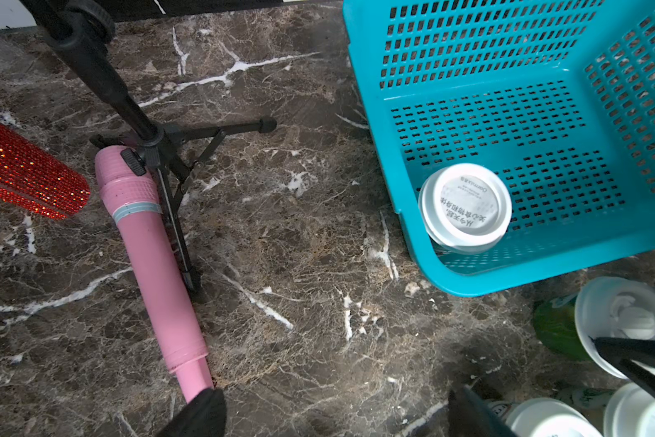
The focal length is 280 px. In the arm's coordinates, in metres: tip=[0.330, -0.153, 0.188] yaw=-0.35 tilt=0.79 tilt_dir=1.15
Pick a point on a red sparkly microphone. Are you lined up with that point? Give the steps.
Red sparkly microphone: pixel (9, 164)
Going straight down, the gripper lands at: (324, 363)
Offset right in the image ≈ -0.195 m
Offset up in the image ≈ 0.113 m
Image right, in the arm's axes = (cos(yaw), sin(yaw)) = (cos(-0.35), sin(-0.35)) = (0.939, -0.343)
Image up, in the arm's axes = (-sin(yaw), cos(yaw)) = (0.343, 0.939)
Move = offset right × image right + offset up × image up = -0.195 × (0.939, -0.343) + 0.113 × (0.343, 0.939) = (-0.144, 0.173) m
Target = tip + move = (0.330, -0.153) + (-0.144, 0.173) = (0.186, 0.020) m
Length of the move = √((-0.144)² + 0.173²) = 0.225 m
Lined up (within 0.02 m)? 0.225 ≥ 0.02, so no
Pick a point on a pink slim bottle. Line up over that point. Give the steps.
Pink slim bottle: pixel (152, 267)
Going straight down, the gripper lands at: (324, 363)
Offset right in the image ≈ -0.149 m
Offset up in the image ≈ 0.075 m
Image right, in the arm's axes = (cos(yaw), sin(yaw)) = (cos(-0.35), sin(-0.35)) = (0.939, -0.343)
Image up, in the arm's axes = (-sin(yaw), cos(yaw)) = (0.343, 0.939)
Move = offset right × image right + offset up × image up = -0.149 × (0.939, -0.343) + 0.075 × (0.343, 0.939) = (-0.114, 0.122) m
Target = tip + move = (0.330, -0.153) + (-0.114, 0.122) = (0.216, -0.031) m
Length of the move = √((-0.114)² + 0.122²) = 0.167 m
Lined up before moving (within 0.02 m)? 0.167 ≥ 0.02, so no
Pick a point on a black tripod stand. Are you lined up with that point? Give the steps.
Black tripod stand: pixel (168, 147)
Going straight down, the gripper lands at: (324, 363)
Offset right in the image ≈ -0.131 m
Offset up in the image ≈ 0.160 m
Image right, in the arm's axes = (cos(yaw), sin(yaw)) = (cos(-0.35), sin(-0.35)) = (0.939, -0.343)
Image up, in the arm's axes = (-sin(yaw), cos(yaw)) = (0.343, 0.939)
Move = offset right × image right + offset up × image up = -0.131 × (0.939, -0.343) + 0.160 × (0.343, 0.939) = (-0.068, 0.195) m
Target = tip + move = (0.330, -0.153) + (-0.068, 0.195) = (0.262, 0.042) m
Length of the move = √((-0.068)² + 0.195²) = 0.207 m
Lined up (within 0.02 m)? 0.207 ≥ 0.02, so no
